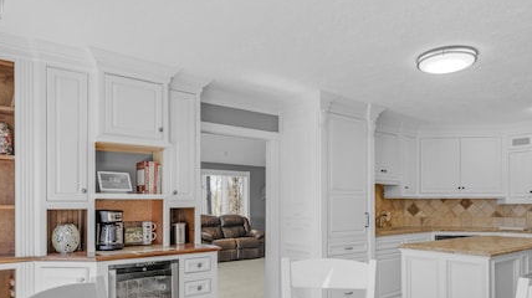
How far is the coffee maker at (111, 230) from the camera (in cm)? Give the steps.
Opposite edges: (109, 209), (109, 250)
Actual span: about 31.7 cm
Span in the image = 250 - 209 = 41 px
Focal length: about 400 px
Distance from the camera = focal length * actual span / span in the image = 400 * 31.7 / 41 = 309.3 cm
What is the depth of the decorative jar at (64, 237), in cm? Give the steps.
Opposite edges: (66, 223), (65, 254)
Actual span: about 23.0 cm
Span in the image = sqrt((66 - 65)^2 + (254 - 223)^2) = 31 px
Distance from the camera = focal length * actual span / span in the image = 400 * 23.0 / 31 = 296.8 cm
